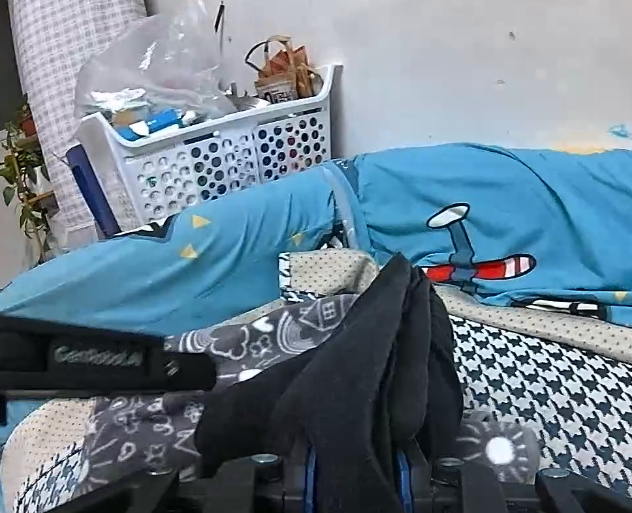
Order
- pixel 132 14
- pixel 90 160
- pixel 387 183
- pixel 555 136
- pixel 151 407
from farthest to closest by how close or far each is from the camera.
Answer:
pixel 132 14, pixel 90 160, pixel 387 183, pixel 555 136, pixel 151 407

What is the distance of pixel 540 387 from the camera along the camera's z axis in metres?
0.378

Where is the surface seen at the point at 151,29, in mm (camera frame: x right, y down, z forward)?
(-252, -353, 660)

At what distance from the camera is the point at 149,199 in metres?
0.678

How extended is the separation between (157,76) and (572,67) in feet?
1.857

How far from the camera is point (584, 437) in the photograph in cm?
31.1

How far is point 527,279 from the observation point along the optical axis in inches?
19.71

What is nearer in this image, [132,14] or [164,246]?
[164,246]

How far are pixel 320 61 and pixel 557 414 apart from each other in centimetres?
73.5

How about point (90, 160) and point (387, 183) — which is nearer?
point (387, 183)

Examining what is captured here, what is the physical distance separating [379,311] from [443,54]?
59.1 cm

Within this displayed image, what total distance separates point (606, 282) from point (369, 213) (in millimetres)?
358

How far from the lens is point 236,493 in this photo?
78 millimetres

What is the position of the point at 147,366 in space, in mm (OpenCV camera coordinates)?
(-54, 34, 147)

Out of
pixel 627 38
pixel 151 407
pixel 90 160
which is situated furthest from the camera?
pixel 90 160

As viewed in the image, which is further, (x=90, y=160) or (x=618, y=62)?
(x=90, y=160)

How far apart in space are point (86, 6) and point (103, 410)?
4.128 ft

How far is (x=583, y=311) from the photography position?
0.426 meters

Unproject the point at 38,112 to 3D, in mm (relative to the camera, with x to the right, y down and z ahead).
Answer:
(-804, -442, 1215)

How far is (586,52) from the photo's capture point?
0.467 meters

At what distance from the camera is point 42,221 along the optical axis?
5.330ft

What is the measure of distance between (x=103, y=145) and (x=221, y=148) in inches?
7.06

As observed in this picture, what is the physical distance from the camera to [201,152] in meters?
0.705
